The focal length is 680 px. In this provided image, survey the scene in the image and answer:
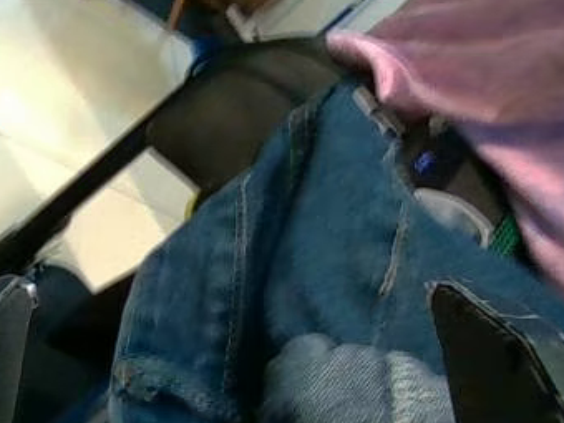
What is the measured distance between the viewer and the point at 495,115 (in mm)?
457

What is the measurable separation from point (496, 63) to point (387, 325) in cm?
28.4

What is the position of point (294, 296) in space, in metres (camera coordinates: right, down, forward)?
(0.004, 0.031, 0.249)

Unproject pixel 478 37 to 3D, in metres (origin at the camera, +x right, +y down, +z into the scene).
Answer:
(0.135, -0.122, 0.494)

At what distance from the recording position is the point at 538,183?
45.6 cm

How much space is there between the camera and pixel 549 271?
46.4cm

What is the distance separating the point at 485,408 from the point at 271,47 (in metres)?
0.53

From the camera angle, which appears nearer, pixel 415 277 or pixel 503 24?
pixel 415 277

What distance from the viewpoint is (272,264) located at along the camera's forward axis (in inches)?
10.49

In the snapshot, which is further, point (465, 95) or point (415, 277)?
point (465, 95)

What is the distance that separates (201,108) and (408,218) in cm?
33.5

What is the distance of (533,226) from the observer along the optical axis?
0.47m

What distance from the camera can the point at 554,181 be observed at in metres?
0.45

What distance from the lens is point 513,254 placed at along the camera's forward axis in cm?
47.2

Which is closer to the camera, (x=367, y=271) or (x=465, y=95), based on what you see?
(x=367, y=271)

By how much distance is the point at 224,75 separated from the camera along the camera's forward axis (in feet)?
1.89

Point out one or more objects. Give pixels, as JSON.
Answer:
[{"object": "jeans", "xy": [317, 367]}]
